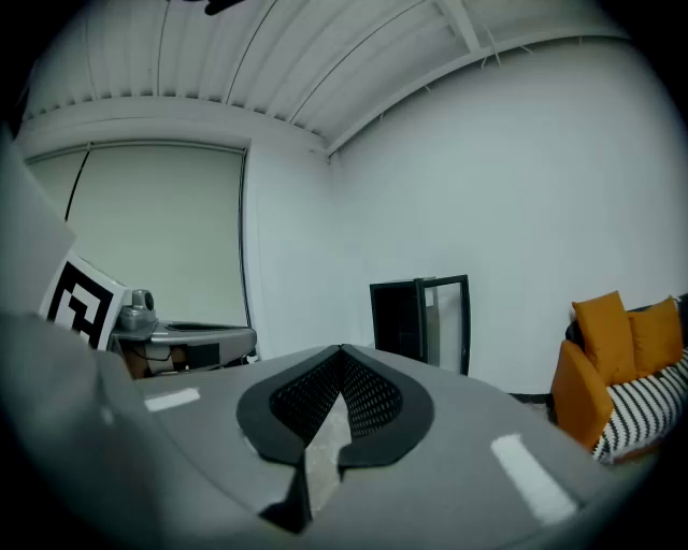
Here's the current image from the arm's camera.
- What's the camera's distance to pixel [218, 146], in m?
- Maybe 1.19 m.
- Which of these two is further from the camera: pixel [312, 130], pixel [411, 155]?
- I'd go with pixel [312, 130].
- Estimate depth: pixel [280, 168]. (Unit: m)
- I'd say 1.46 m.
